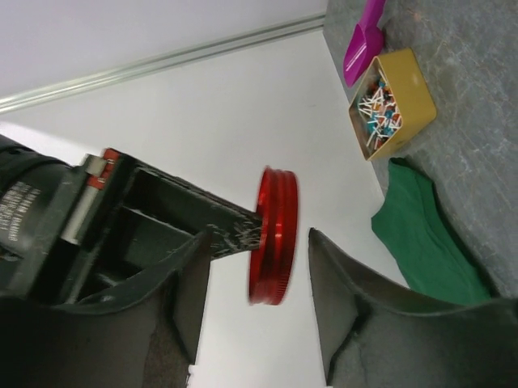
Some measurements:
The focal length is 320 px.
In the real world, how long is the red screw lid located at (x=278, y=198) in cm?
5.7 cm.

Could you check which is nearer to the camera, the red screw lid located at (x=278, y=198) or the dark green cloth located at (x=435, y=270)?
The red screw lid.

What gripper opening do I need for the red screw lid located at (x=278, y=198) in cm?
1.3 cm.

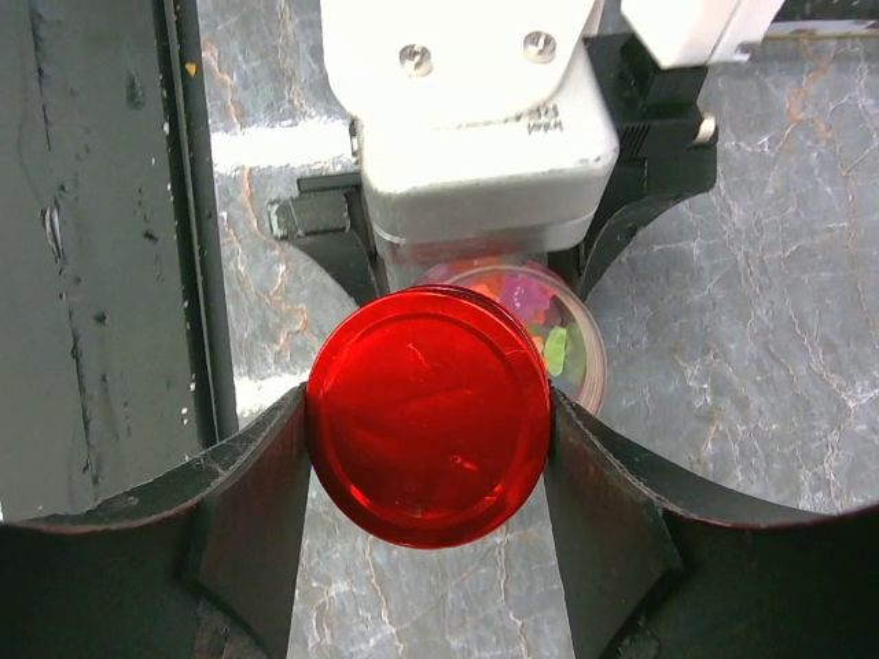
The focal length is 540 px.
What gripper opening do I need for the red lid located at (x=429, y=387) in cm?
6.0 cm.

